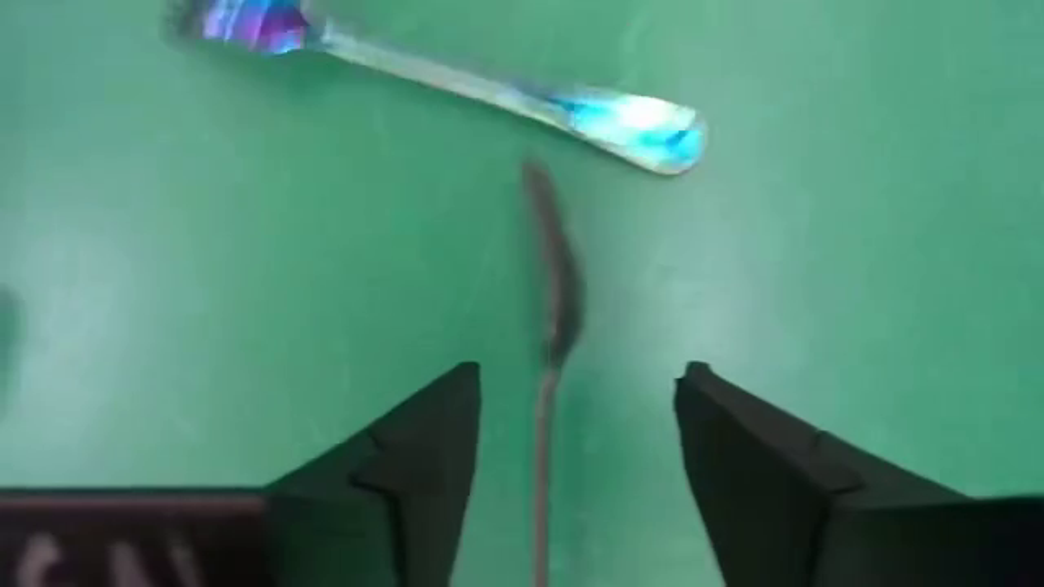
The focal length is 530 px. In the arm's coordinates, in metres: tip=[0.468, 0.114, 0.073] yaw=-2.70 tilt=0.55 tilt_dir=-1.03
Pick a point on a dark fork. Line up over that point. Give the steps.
Dark fork: at (550, 333)
Spot straight below the gripper: (574, 389)
Offset right in the picture ≈ -0.008 m
Offset up in the picture ≈ 0.018 m
Picture right, in the arm's axes = (cos(yaw), sin(yaw)) = (cos(-2.70), sin(-2.70)) = (-0.904, -0.427)
Picture up, in the arm's axes = (-sin(yaw), cos(yaw)) = (0.427, -0.904)
Move = offset right × picture right + offset up × picture up = -0.008 × (-0.904, -0.427) + 0.018 × (0.427, -0.904) = (0.015, -0.013) m
Target = tip + move = (0.468, 0.114) + (0.015, -0.013) = (0.483, 0.101) m
Length of the move = √(0.015² + (-0.013)²) = 0.01985 m
Lined up before the move (within 0.02 m)? 0.01985 < 0.02, so yes
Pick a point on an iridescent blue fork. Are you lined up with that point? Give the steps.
Iridescent blue fork: at (475, 85)
Spot straight below the gripper: (574, 389)
Offset right in the picture ≈ -0.035 m
Offset up in the picture ≈ 0.107 m
Picture right, in the arm's axes = (cos(yaw), sin(yaw)) = (cos(-2.70), sin(-2.70)) = (-0.904, -0.427)
Picture up, in the arm's axes = (-sin(yaw), cos(yaw)) = (0.427, -0.904)
Move = offset right × picture right + offset up × picture up = -0.035 × (-0.904, -0.427) + 0.107 × (0.427, -0.904) = (0.077, -0.082) m
Target = tip + move = (0.468, 0.114) + (0.077, -0.082) = (0.545, 0.032) m
Length of the move = √(0.077² + (-0.082)²) = 0.112 m
Lined up (within 0.02 m)? 0.112 ≥ 0.02, so no
